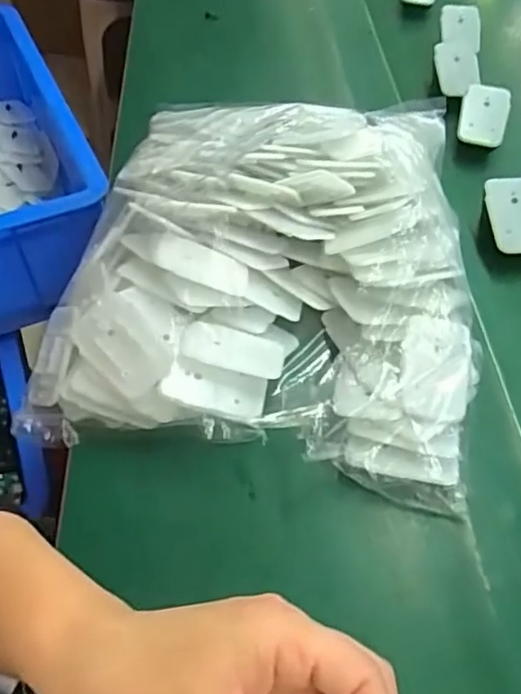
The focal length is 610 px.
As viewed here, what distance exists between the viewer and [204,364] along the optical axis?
398 mm

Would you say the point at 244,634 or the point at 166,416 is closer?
the point at 244,634

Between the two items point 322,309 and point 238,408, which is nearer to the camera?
point 238,408

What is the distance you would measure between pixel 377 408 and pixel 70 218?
0.314 meters

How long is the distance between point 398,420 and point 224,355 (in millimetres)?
118

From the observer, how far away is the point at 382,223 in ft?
1.420

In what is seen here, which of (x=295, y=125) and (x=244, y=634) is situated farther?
(x=295, y=125)

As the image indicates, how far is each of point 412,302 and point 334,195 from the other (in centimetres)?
11.3

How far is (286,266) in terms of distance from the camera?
18.23 inches

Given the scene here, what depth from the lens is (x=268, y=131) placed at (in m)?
0.456

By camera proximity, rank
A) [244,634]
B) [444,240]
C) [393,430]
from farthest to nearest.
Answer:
1. [444,240]
2. [393,430]
3. [244,634]

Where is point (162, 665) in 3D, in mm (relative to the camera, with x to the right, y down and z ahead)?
(-33, 107, 212)

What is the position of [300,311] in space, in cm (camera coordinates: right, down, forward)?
(2.9, -2.7, 44.6)

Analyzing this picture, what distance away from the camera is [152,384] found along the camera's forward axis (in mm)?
392

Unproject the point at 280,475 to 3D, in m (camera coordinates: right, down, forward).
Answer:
(0.013, 0.080, 0.386)

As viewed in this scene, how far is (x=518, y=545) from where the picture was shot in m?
0.363

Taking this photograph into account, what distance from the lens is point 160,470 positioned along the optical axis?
39.0 cm

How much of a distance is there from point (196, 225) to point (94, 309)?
0.348 feet

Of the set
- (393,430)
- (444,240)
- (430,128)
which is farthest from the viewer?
(430,128)

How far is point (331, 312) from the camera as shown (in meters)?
0.450

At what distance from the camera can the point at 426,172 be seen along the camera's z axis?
451 mm

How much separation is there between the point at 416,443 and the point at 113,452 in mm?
193

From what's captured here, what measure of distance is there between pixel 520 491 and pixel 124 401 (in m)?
0.251
